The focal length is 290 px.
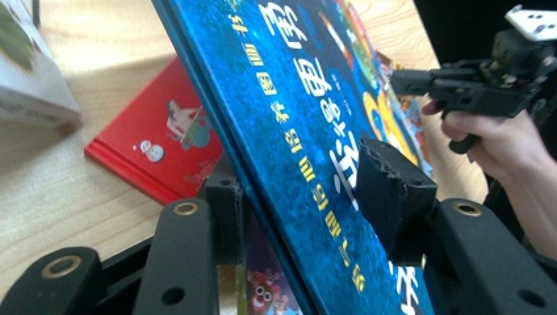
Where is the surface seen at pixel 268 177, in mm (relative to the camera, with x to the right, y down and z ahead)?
(-3, 6, 83)

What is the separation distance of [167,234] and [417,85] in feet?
1.022

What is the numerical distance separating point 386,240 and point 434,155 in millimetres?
361

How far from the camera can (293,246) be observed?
0.265ft

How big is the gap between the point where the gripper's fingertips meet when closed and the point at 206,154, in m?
0.087

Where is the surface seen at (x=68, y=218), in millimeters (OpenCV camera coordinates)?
(-103, 30, 140)

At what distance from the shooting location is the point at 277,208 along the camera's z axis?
0.081 meters

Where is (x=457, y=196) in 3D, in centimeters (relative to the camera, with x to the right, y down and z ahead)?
(26.2, 5.6, 41.3)

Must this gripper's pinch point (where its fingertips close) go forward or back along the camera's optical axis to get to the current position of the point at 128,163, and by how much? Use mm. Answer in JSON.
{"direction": "forward", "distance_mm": 41}

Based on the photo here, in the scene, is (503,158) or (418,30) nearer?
(503,158)

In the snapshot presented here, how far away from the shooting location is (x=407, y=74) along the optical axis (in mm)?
306

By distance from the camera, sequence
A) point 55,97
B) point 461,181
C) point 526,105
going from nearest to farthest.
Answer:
point 55,97
point 526,105
point 461,181

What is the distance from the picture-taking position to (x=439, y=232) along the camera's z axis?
6.9cm

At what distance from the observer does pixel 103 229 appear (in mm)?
147

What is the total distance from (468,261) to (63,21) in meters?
0.210

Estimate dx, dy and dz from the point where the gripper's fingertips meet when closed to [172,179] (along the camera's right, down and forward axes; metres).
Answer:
(-0.070, 0.010, 0.052)

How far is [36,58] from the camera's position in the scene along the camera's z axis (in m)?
0.122

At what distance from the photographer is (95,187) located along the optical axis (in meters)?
0.149

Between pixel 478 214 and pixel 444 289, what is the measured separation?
0.064 ft

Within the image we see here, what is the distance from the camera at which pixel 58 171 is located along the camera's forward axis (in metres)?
0.141

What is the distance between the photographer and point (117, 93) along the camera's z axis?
16.6 cm

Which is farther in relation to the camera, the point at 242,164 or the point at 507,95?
the point at 507,95

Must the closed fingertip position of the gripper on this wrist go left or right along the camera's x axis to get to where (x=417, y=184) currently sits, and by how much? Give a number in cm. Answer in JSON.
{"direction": "right", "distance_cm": 2.7}

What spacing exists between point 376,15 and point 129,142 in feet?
1.199

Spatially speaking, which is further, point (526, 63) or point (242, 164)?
point (526, 63)

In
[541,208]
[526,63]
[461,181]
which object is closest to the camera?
[526,63]
